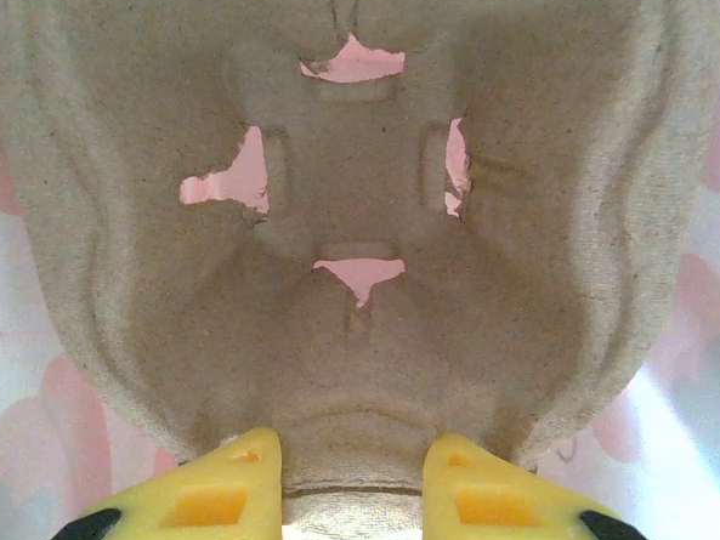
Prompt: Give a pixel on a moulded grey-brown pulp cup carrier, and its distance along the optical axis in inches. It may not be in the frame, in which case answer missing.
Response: (350, 225), 5 in

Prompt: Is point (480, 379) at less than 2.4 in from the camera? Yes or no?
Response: no

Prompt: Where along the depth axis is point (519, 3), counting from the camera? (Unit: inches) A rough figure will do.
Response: It's about 3 in away.

